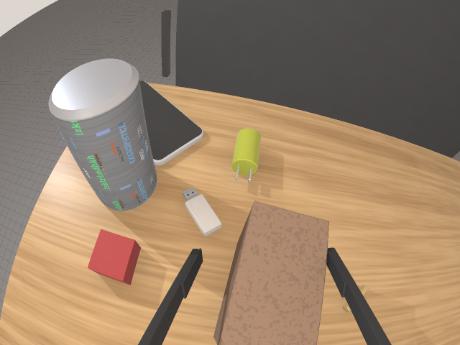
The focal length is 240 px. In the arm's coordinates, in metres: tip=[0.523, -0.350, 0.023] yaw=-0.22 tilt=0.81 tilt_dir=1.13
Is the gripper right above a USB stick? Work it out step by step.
USB stick: pixel (201, 212)
Where the gripper would land if it went straight down: (247, 275)
Gap right in the picture ~ -0.044 m
Gap up in the picture ~ 0.051 m
Picture right, in the arm's axes = (cos(yaw), sin(yaw)) = (cos(-0.22), sin(-0.22)) = (0.976, -0.218)
Picture up, in the arm's axes = (-sin(yaw), cos(yaw)) = (0.218, 0.976)
Move = gap right * picture right + gap up * picture up = -0.044 * (0.976, -0.218) + 0.051 * (0.218, 0.976) = (-0.032, 0.059) m
Goal = tip + move = (0.523, -0.350) + (-0.032, 0.059) = (0.491, -0.291) m
Distance to move = sqrt((-0.032)**2 + 0.059**2) = 0.067 m
Lined up (within 0.02 m)? 0.067 >= 0.02, so no
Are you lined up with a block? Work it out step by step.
Block: pixel (115, 256)
Where the gripper would land if it went straight down: (247, 275)
Gap right in the picture ~ -0.108 m
Gap up in the picture ~ -0.005 m (measured parallel to the ground, though from here the point appears above the landing spot)
Picture right, in the arm's axes = (cos(yaw), sin(yaw)) = (cos(-0.22), sin(-0.22)) = (0.976, -0.218)
Picture up, in the arm's axes = (-sin(yaw), cos(yaw)) = (0.218, 0.976)
Move = gap right * picture right + gap up * picture up = -0.108 * (0.976, -0.218) + (-0.005) * (0.218, 0.976) = (-0.106, 0.019) m
Goal = tip + move = (0.523, -0.350) + (-0.106, 0.019) = (0.417, -0.331) m
Distance to move = sqrt((-0.106)**2 + 0.019**2) = 0.108 m
Lined up (within 0.02 m)? 0.108 >= 0.02, so no
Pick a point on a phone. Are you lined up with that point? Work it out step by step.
Phone: pixel (167, 126)
Where the gripper would land if it went straight down: (247, 275)
Gap right in the picture ~ -0.101 m
Gap up in the picture ~ 0.153 m
Picture right, in the arm's axes = (cos(yaw), sin(yaw)) = (cos(-0.22), sin(-0.22)) = (0.976, -0.218)
Picture up, in the arm's axes = (-sin(yaw), cos(yaw)) = (0.218, 0.976)
Move = gap right * picture right + gap up * picture up = -0.101 * (0.976, -0.218) + 0.153 * (0.218, 0.976) = (-0.065, 0.171) m
Goal = tip + move = (0.523, -0.350) + (-0.065, 0.171) = (0.458, -0.179) m
Distance to move = sqrt((-0.065)**2 + 0.171**2) = 0.183 m
Lined up (within 0.02 m)? 0.183 >= 0.02, so no
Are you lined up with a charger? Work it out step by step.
Charger: pixel (246, 152)
Where the gripper would land if it went straight down: (247, 275)
Gap right in the picture ~ -0.008 m
Gap up in the picture ~ 0.113 m
Picture right, in the arm's axes = (cos(yaw), sin(yaw)) = (cos(-0.22), sin(-0.22)) = (0.976, -0.218)
Picture up, in the arm's axes = (-sin(yaw), cos(yaw)) = (0.218, 0.976)
Move = gap right * picture right + gap up * picture up = -0.008 * (0.976, -0.218) + 0.113 * (0.218, 0.976) = (0.017, 0.112) m
Goal = tip + move = (0.523, -0.350) + (0.017, 0.112) = (0.540, -0.238) m
Distance to move = sqrt(0.017**2 + 0.112**2) = 0.113 m
Lined up (within 0.02 m)? 0.113 >= 0.02, so no
